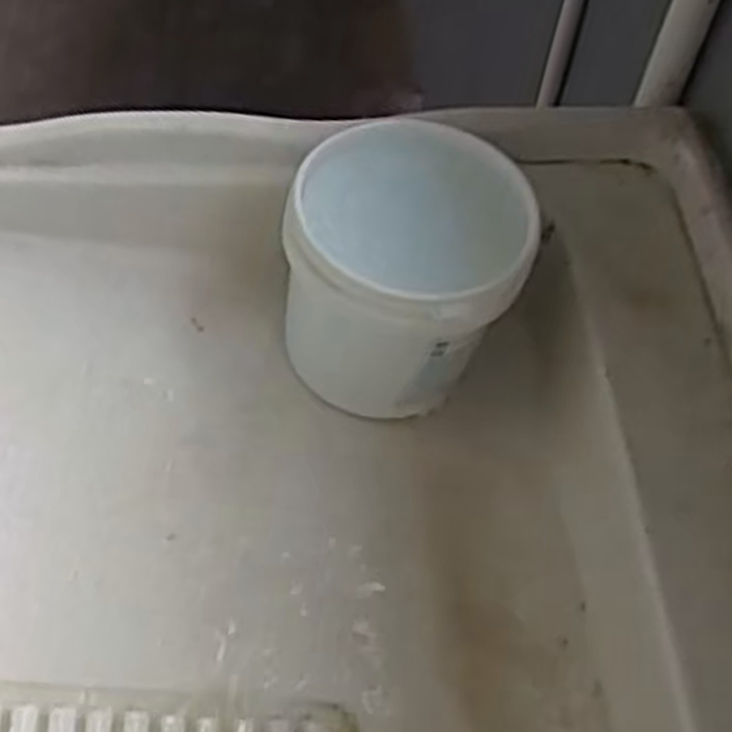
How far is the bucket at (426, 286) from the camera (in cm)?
56.6
